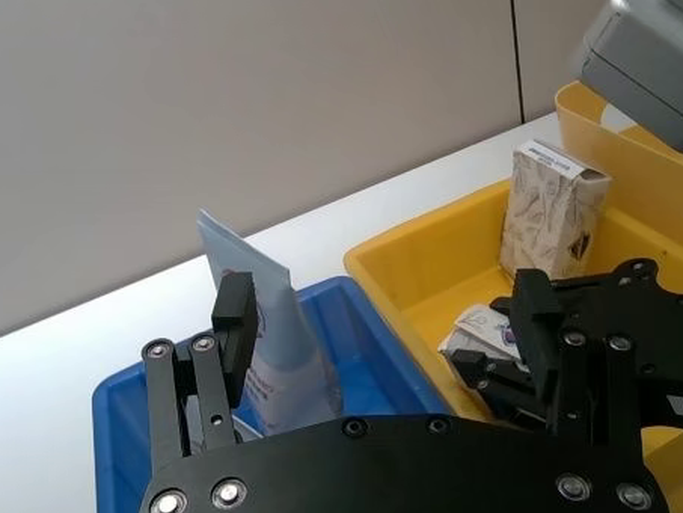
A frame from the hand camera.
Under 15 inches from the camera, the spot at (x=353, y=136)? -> No
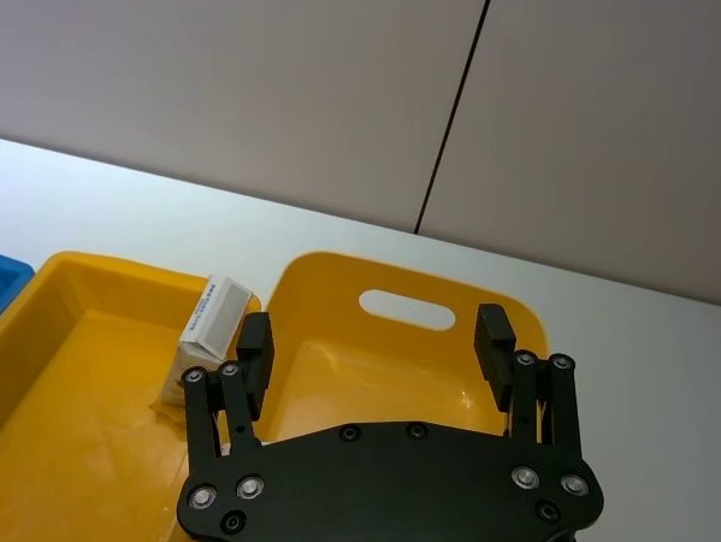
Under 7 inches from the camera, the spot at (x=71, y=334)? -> No
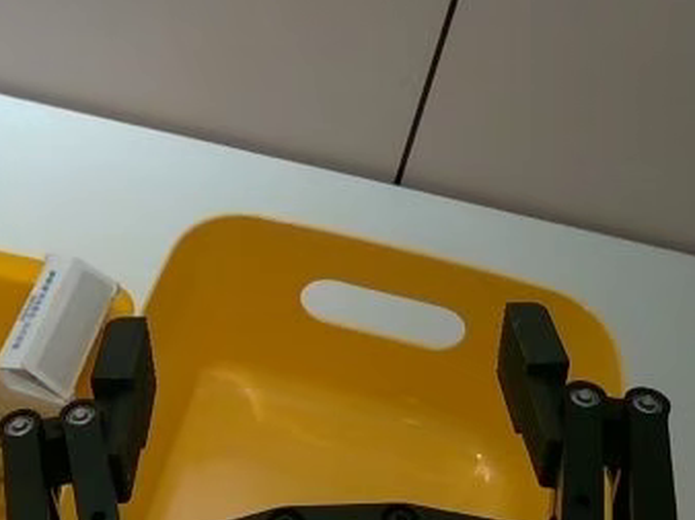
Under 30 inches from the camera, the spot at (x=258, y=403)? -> Yes
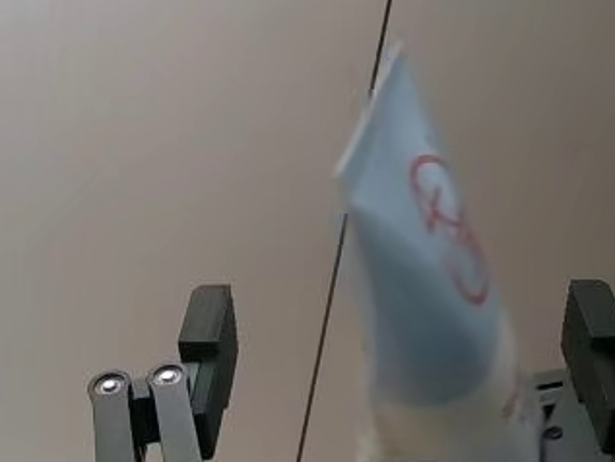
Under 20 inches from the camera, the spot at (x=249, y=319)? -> No
